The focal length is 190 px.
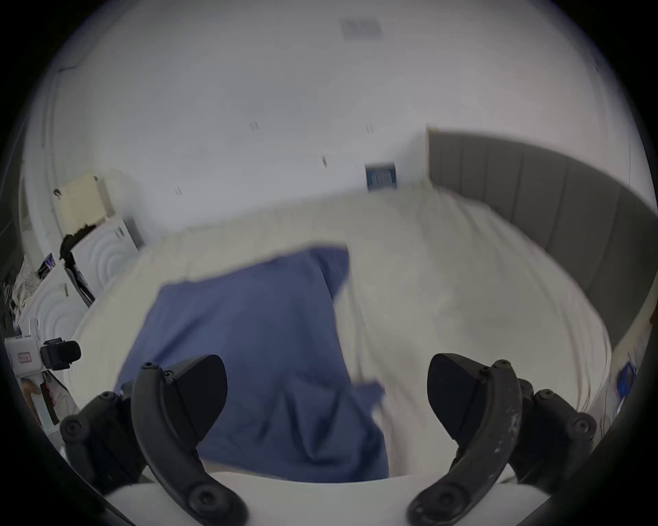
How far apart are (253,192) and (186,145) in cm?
55.7

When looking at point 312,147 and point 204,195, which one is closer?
point 312,147

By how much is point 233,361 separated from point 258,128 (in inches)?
42.65

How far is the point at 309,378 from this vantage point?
269mm

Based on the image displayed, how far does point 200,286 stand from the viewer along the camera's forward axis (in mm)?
499

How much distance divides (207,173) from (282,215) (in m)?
0.589

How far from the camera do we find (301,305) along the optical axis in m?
0.394

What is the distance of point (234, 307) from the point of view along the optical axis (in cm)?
41.6

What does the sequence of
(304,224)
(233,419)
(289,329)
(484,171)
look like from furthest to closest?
(304,224), (484,171), (289,329), (233,419)

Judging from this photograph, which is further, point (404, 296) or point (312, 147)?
point (312, 147)

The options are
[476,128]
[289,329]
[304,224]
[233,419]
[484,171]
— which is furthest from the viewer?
[476,128]

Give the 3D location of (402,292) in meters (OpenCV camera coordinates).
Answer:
(0.149, 0.060, 0.376)

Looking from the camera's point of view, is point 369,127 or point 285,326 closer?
point 285,326

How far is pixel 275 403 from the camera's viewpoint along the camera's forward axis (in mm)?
239

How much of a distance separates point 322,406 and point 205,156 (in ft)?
4.211

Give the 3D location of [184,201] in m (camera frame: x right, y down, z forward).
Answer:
(-0.961, -0.409, 1.012)

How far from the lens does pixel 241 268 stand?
1.762ft

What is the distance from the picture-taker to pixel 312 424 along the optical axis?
204 mm

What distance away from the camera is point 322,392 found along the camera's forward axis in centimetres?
24.3

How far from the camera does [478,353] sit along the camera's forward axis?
0.770ft

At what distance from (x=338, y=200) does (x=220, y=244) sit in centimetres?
59.6

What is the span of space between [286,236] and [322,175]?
53.5 cm

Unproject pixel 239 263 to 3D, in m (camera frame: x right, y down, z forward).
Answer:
(-0.285, 0.001, 0.575)
